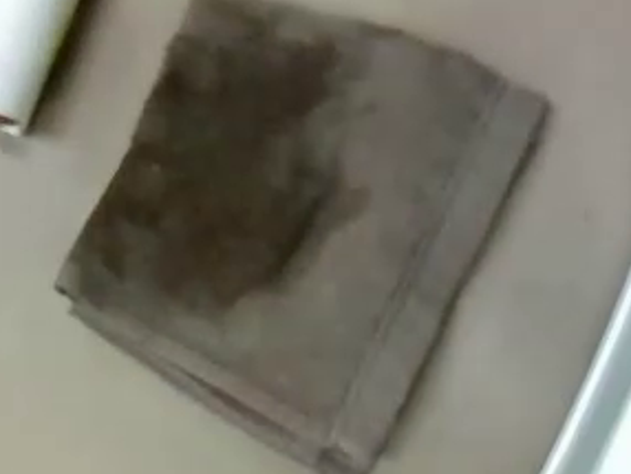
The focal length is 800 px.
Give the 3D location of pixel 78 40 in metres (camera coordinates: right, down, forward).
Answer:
(-0.117, -0.102, 0.389)

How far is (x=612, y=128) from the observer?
29.2 centimetres

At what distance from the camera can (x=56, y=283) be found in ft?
1.159

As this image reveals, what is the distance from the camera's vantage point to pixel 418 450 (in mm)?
299

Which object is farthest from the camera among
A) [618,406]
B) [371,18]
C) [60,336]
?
[60,336]

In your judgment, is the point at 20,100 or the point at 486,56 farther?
the point at 20,100

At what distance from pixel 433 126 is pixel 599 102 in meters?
0.066

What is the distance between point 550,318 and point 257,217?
0.404 feet

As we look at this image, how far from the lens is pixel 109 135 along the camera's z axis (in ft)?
1.224

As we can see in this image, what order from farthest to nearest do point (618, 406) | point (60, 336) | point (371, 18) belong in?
1. point (60, 336)
2. point (371, 18)
3. point (618, 406)

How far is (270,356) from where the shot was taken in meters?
0.309

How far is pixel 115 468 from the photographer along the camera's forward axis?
1.134 feet

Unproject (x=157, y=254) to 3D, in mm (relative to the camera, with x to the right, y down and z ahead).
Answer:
(-67, 7, 342)

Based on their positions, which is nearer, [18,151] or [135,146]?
[135,146]

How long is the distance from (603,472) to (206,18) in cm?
24.6

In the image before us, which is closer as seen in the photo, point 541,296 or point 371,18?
point 541,296

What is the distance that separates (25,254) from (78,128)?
68 millimetres

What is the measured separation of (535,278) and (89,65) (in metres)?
0.235

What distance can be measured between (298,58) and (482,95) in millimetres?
80

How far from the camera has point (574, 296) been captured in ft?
0.946

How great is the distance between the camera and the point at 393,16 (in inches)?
13.00

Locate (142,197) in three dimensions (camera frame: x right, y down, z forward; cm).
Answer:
(-7.5, -1.8, 34.8)

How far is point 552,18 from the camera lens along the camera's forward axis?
0.306 meters
